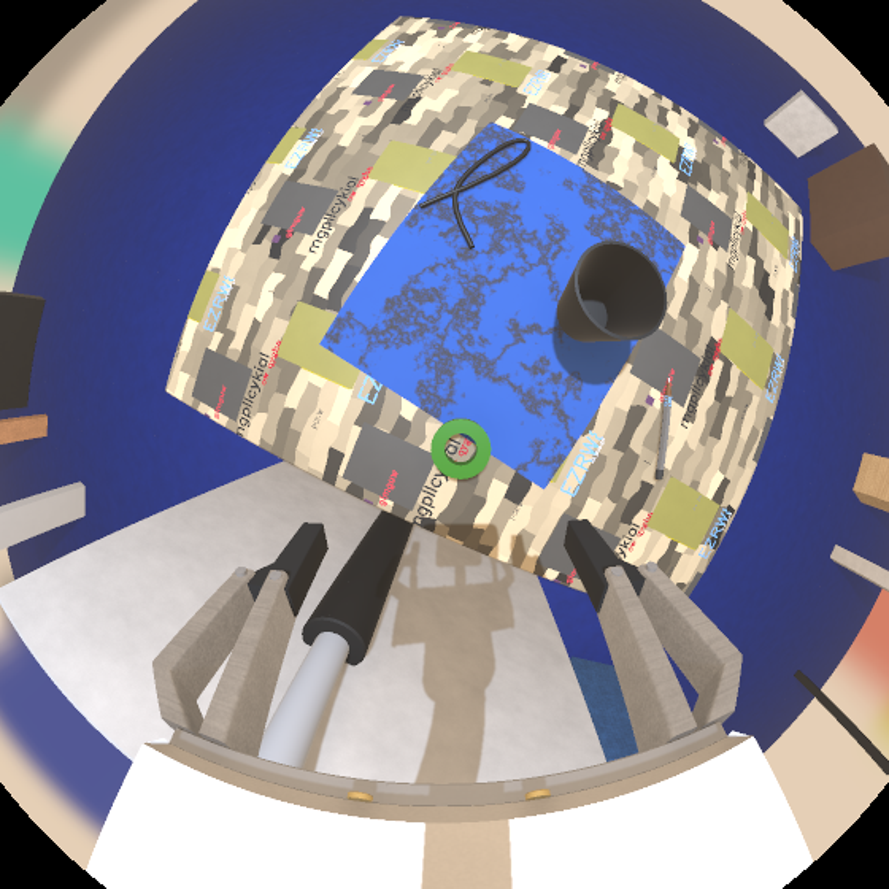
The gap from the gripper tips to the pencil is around 318 millimeters.
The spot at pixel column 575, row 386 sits 262 millimeters from the gripper's fingertips.
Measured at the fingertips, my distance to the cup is 301 millimeters.
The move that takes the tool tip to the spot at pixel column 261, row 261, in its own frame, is 222 millimeters left, 185 millimeters up and 270 millimeters forward.
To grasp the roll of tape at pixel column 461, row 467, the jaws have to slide right.
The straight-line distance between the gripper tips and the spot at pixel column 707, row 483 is 391 millimeters.
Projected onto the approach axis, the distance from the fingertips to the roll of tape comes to 192 millimeters.
